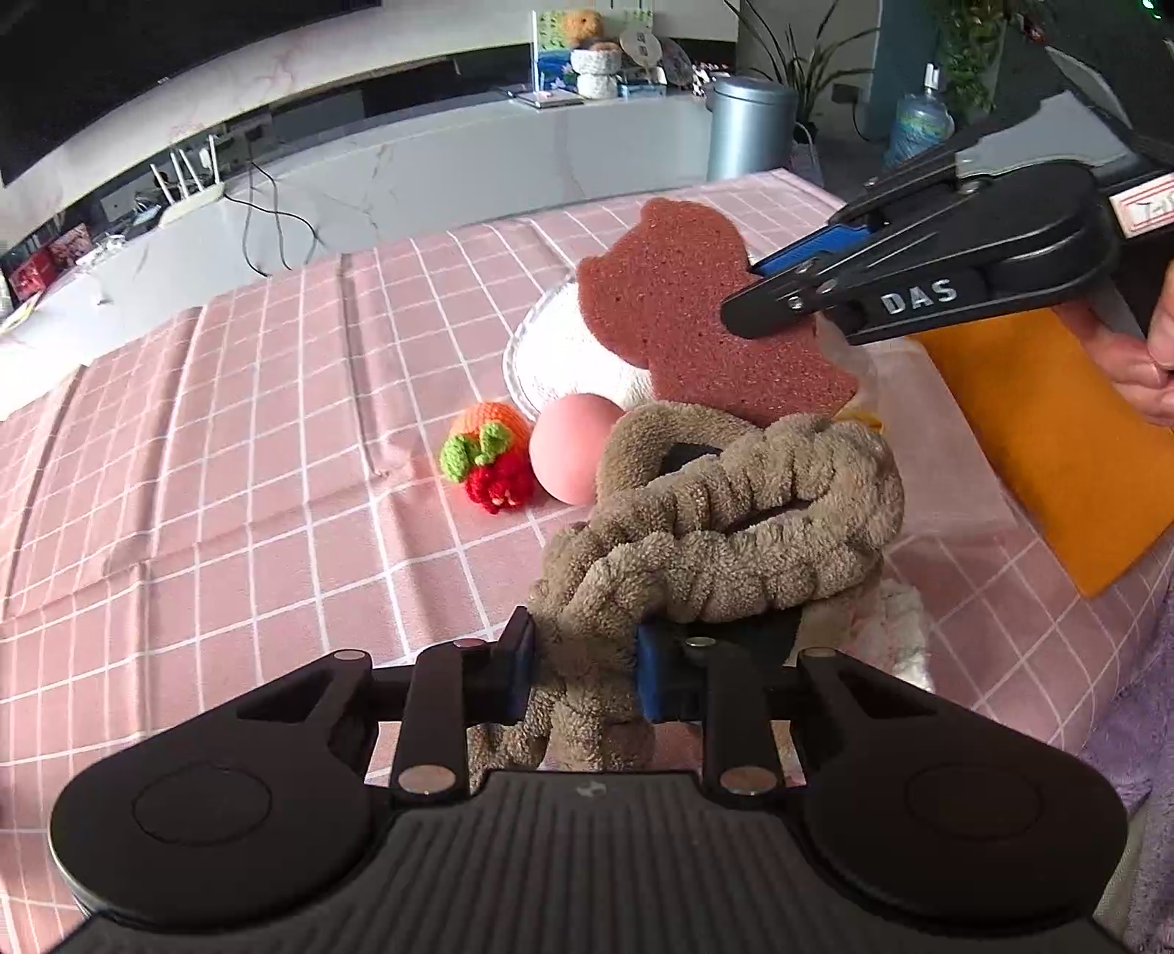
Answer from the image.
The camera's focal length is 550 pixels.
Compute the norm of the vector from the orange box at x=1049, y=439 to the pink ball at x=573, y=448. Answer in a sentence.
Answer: It comes to 10.6 inches.
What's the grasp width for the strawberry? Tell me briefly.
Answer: About 1.7 inches.
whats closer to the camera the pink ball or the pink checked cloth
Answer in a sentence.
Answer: The pink ball is closer to the camera.
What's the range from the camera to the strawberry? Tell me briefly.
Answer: 9.6 inches from the camera.
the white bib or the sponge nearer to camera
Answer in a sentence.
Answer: It's the sponge.
